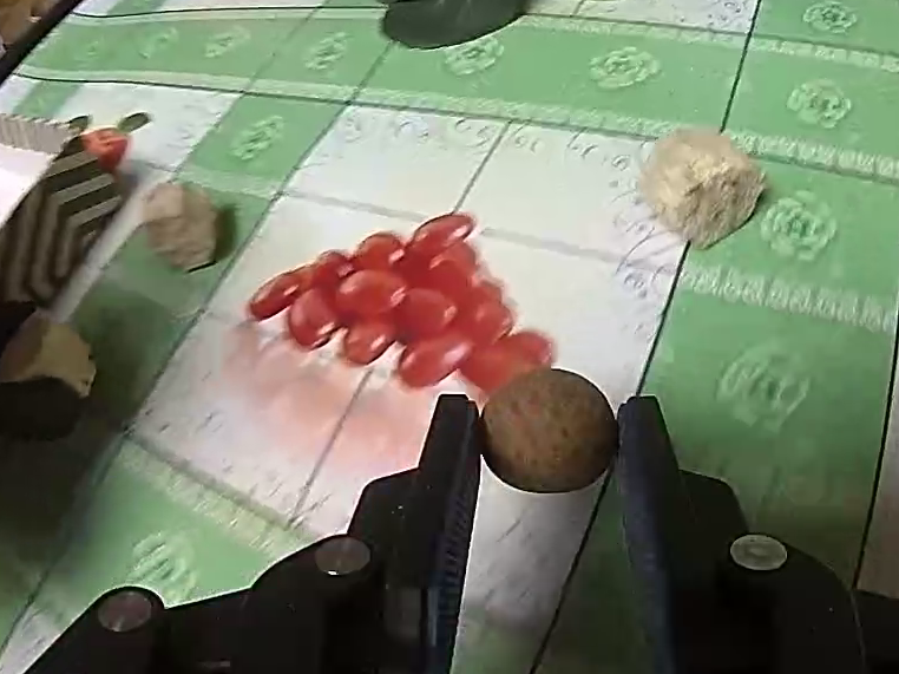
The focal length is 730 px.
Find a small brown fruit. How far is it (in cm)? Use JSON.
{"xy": [545, 421], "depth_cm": 11.1}
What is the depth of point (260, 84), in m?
0.285
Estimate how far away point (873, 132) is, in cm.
20.5
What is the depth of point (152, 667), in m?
0.056
